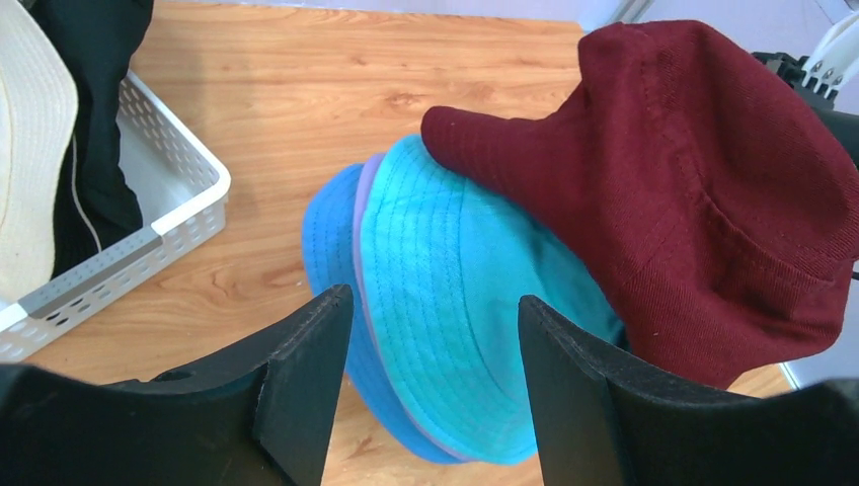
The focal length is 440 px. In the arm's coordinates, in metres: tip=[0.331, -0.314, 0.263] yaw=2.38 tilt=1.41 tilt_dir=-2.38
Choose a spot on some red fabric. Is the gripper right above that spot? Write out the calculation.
Red fabric: pixel (684, 172)
Going straight down, the gripper lands at: (341, 414)
Offset right in the image: about 0.069 m
Offset up in the image: about 0.037 m
Image right, in the arm's axes = (cos(yaw), sin(yaw)) = (cos(2.38), sin(2.38)) = (-0.724, 0.690)
Image up, in the arm's axes = (-sin(yaw), cos(yaw)) = (-0.690, -0.724)
Move = offset right * image right + offset up * image up = 0.069 * (-0.724, 0.690) + 0.037 * (-0.690, -0.724) = (-0.075, 0.021) m
Goal = tip + move = (0.331, -0.314) + (-0.075, 0.021) = (0.256, -0.293) m
Length of the move = sqrt((-0.075)^2 + 0.021^2) = 0.078 m
Lined up (within 0.02 m)? 0.078 >= 0.02, so no
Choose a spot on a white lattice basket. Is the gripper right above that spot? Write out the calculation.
White lattice basket: pixel (177, 177)
Going straight down, the gripper lands at: (341, 414)
Offset right in the image: about -0.172 m
Offset up in the image: about 0.184 m
Image right, in the arm's axes = (cos(yaw), sin(yaw)) = (cos(2.38), sin(2.38)) = (-0.724, 0.690)
Image up, in the arm's axes = (-sin(yaw), cos(yaw)) = (-0.690, -0.724)
Move = offset right * image right + offset up * image up = -0.172 * (-0.724, 0.690) + 0.184 * (-0.690, -0.724) = (-0.002, -0.252) m
Goal = tip + move = (0.331, -0.314) + (-0.002, -0.252) = (0.329, -0.566) m
Length of the move = sqrt((-0.002)^2 + (-0.252)^2) = 0.252 m
Lined up (within 0.02 m)? 0.252 >= 0.02, so no
